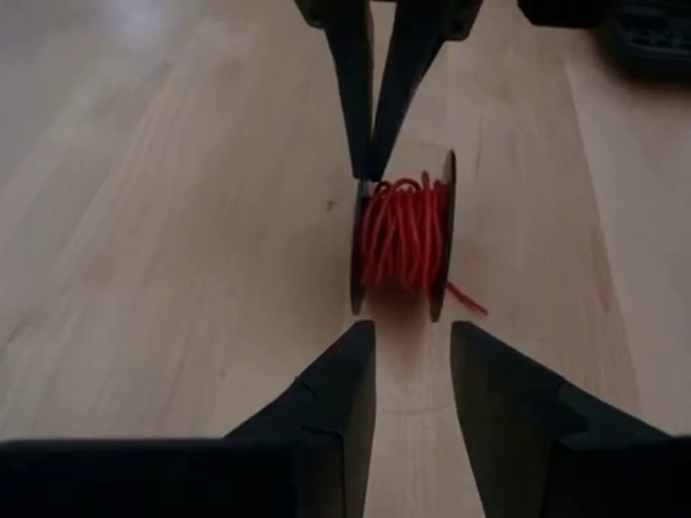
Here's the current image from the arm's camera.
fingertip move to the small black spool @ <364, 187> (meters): left 0.014; up 0.020; forward 0.091
